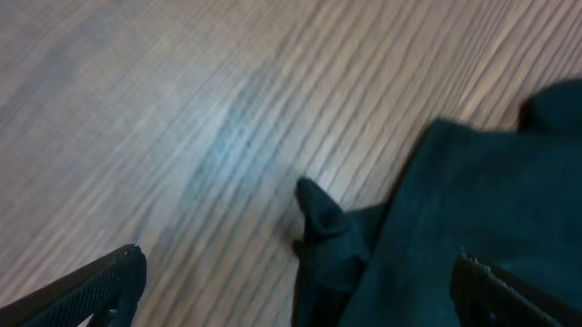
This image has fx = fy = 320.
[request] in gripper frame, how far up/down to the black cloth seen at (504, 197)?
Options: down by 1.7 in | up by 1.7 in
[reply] down by 1.7 in
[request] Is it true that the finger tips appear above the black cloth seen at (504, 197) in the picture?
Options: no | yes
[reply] no
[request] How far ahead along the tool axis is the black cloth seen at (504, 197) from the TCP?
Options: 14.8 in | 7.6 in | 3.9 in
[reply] 3.9 in
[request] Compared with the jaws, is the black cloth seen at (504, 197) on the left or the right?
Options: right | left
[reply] right
